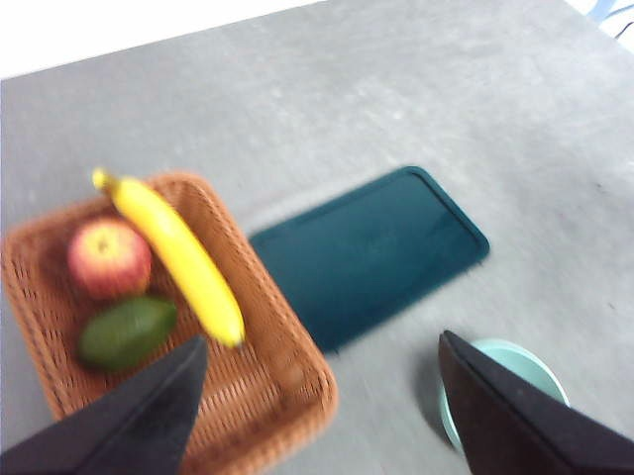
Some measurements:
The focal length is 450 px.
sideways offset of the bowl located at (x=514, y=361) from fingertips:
19.3 centimetres right
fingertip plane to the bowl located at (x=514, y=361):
28.3 centimetres
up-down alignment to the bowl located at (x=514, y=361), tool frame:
20.9 centimetres down
